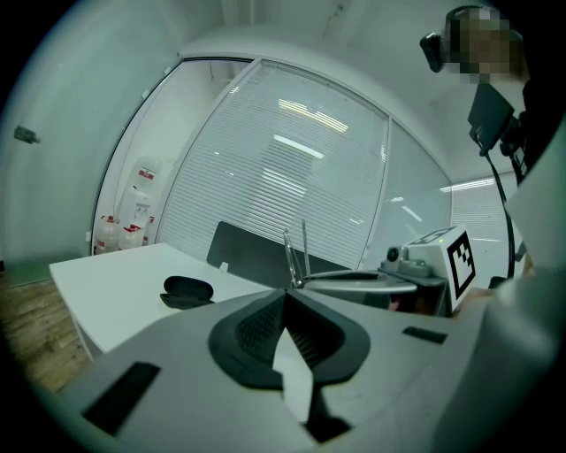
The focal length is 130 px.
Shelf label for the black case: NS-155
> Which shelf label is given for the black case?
The shelf label given for the black case is NS-155.
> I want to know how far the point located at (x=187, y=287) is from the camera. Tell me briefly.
It's about 370 millimeters away.
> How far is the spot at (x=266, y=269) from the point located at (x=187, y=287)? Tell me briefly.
~365 millimeters
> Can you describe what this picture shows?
A wide, fisheye view from a gripper shows an open black case on a white table in a room with glass partitions and blinds, with a person partly visible at the right.
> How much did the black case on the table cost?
I can't tell what the case cost from a photo.
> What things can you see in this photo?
There is a white table, an open black case, large clear bottles, glass panels with blinds, a black-and-white marker, a gripper and part of a person.
